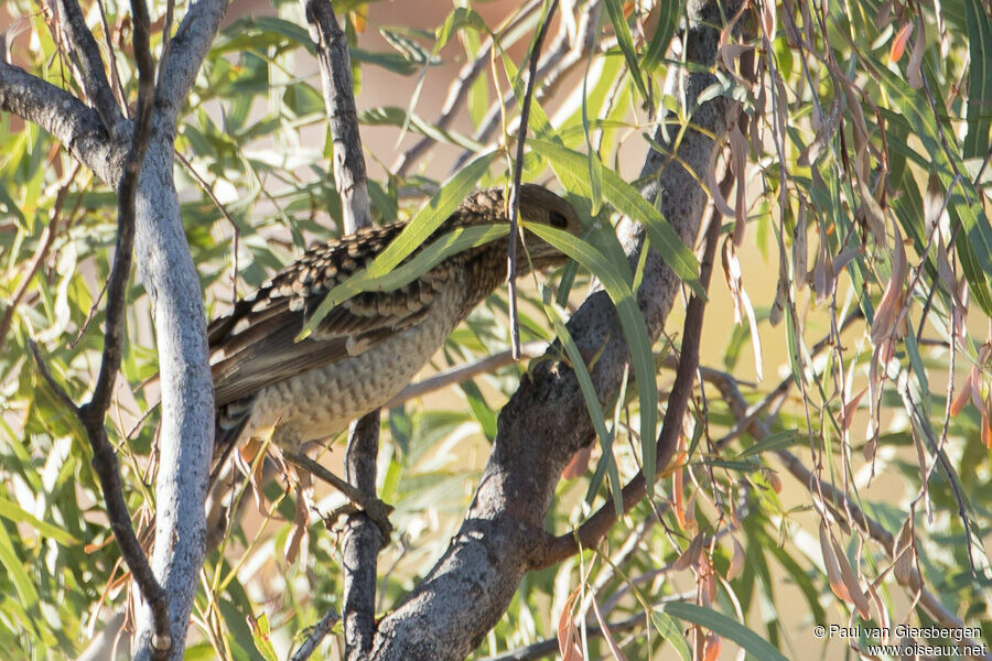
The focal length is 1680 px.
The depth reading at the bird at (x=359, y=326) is 110 cm.
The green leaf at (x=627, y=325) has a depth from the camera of 80 cm.
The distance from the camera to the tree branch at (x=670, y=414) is 86 cm.
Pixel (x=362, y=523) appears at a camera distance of 95 cm.
